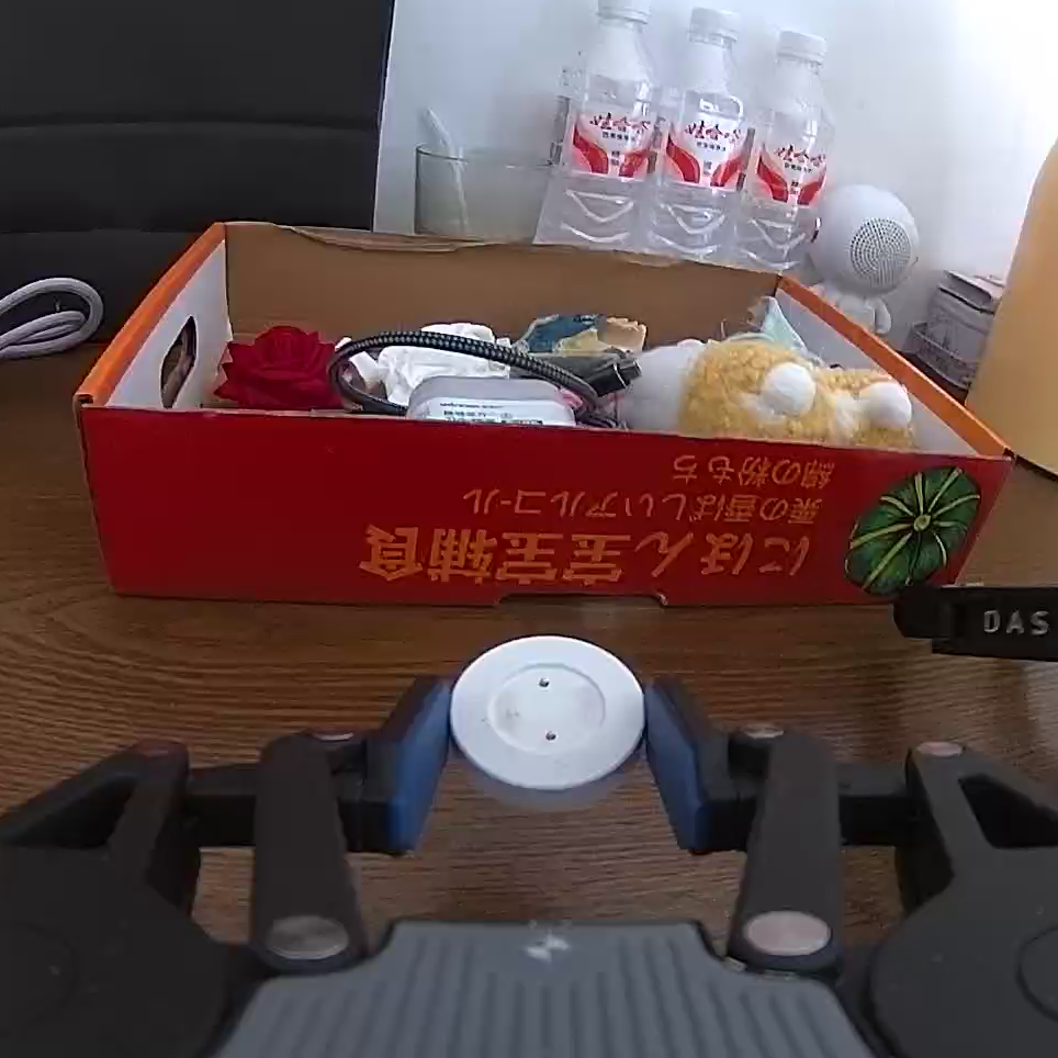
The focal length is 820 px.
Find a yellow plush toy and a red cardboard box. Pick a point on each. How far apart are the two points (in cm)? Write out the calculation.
Yellow plush toy: at (746, 387), depth ≈ 28.8 cm
Red cardboard box: at (325, 506), depth ≈ 23.6 cm
Gap in the image plane ≈ 14.3 cm
Depth gap = 28.8 − 23.6 = 5.2 cm
Distance = √(gap in the image plane² + depth gap²) = √(14.3² + 5.2²) = 15.2 cm
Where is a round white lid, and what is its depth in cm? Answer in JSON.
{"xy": [611, 0], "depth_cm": 43.9}
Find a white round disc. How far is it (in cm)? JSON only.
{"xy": [544, 713], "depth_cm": 14.1}
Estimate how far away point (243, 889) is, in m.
0.163
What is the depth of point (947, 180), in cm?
56.7
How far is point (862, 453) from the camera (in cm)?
26.0
